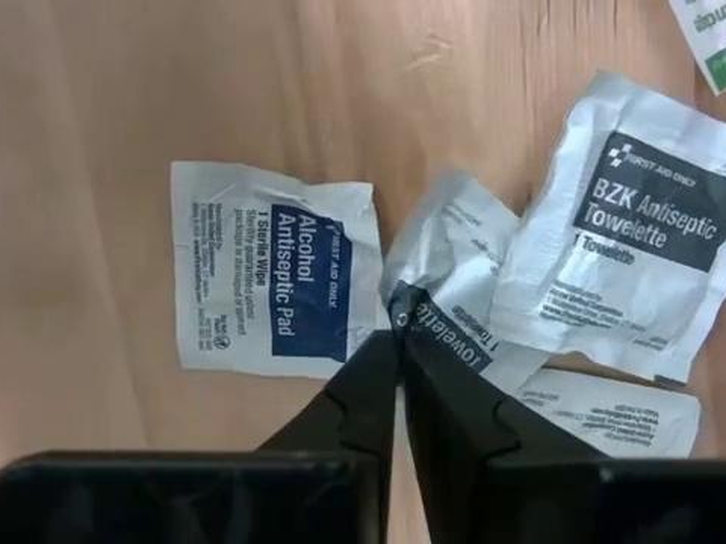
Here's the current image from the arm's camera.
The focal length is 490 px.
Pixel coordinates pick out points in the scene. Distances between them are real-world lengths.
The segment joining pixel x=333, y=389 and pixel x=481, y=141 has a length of 6.3 centimeters.
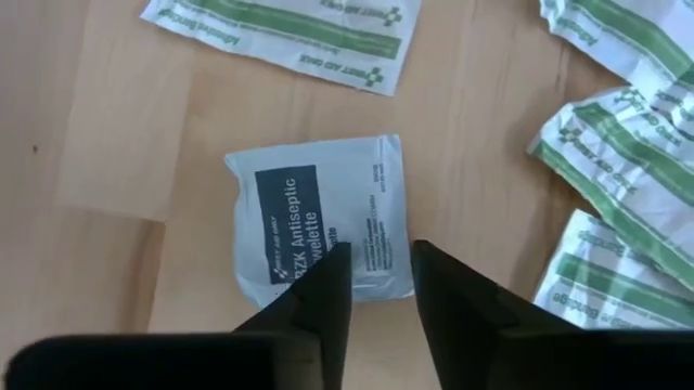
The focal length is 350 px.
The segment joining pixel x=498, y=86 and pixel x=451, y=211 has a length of 4.3 centimeters.
